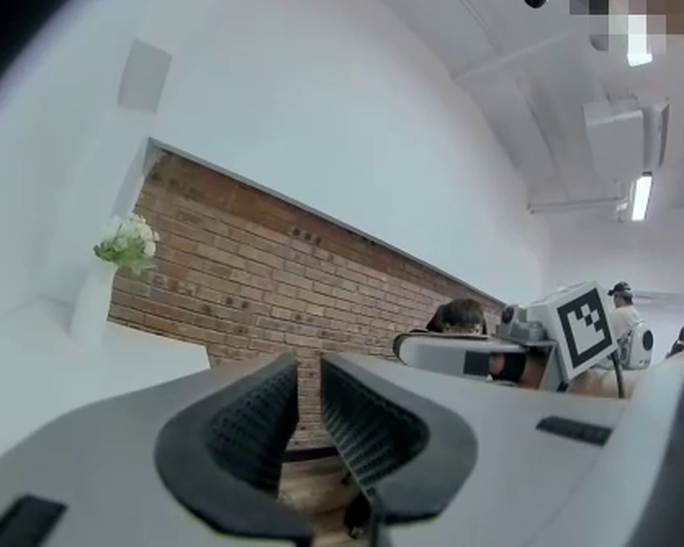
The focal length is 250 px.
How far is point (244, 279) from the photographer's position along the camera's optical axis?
39.57 inches

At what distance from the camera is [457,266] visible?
5.650ft

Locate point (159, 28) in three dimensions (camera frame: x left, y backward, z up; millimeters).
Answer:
(510, -383, 696)

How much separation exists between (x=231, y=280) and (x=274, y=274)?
19.4cm

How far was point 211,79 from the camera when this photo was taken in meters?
0.661

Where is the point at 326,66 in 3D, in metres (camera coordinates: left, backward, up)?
(0.049, -0.932, 0.979)

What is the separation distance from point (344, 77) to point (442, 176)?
0.896 metres

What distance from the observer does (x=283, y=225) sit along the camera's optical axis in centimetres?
107.8

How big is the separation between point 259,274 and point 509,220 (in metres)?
2.541

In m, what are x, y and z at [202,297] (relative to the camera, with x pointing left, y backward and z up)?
(0.561, -0.909, -0.109)

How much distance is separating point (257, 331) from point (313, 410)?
610mm

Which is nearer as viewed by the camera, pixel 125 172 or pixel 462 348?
pixel 462 348

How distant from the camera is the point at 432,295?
5.942 ft

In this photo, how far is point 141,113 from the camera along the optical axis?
20.74 inches

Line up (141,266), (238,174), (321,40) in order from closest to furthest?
(141,266) < (238,174) < (321,40)

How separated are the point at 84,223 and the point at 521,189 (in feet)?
12.075

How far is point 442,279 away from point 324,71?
159.7 centimetres

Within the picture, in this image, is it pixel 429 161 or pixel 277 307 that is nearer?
pixel 277 307

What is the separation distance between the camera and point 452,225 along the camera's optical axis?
64.45 inches

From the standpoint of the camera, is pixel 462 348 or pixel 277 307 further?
pixel 277 307

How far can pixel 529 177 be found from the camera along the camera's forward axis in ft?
8.528

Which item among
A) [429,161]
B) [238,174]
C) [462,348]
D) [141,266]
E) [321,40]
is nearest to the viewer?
[462,348]

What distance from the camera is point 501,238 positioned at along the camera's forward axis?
221.1 centimetres
